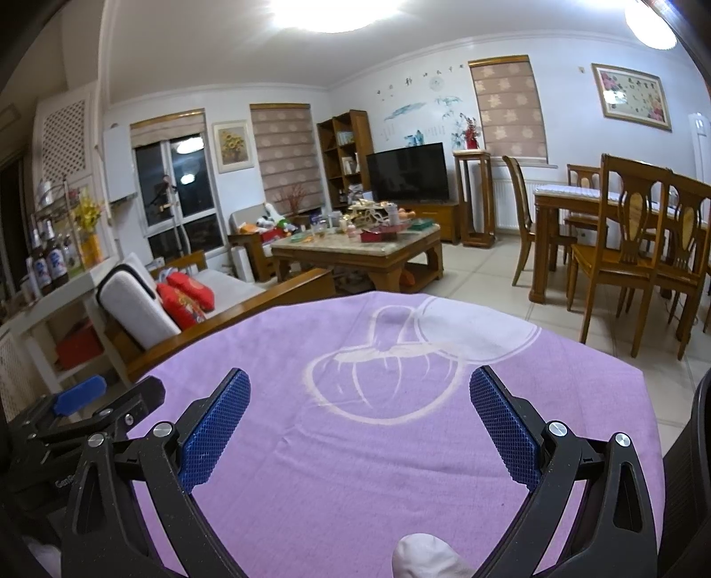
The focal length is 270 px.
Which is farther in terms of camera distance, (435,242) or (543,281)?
(435,242)

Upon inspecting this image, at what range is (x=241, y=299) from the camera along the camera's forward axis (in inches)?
61.94

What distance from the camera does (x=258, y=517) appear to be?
5.26 inches

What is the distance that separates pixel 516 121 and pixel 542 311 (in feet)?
8.098

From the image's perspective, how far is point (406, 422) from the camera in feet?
0.659

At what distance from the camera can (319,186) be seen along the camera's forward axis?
13.909ft

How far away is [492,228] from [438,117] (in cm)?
169.5

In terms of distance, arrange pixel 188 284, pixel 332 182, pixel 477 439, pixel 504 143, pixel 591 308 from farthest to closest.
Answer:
pixel 332 182, pixel 504 143, pixel 188 284, pixel 591 308, pixel 477 439

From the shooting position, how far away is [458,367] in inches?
9.64

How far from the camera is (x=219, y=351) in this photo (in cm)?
33.6

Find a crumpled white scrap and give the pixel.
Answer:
[427,556]

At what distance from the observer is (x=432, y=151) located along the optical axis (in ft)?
9.723

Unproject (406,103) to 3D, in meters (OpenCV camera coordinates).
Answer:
(0.724, -2.784, 3.193)

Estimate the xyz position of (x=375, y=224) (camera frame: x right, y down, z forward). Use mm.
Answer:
(147, -568, 2086)

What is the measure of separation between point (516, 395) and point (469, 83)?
387.3 centimetres

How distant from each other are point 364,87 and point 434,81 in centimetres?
123.6

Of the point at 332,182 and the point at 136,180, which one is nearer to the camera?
the point at 136,180

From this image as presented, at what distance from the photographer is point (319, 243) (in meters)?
2.113
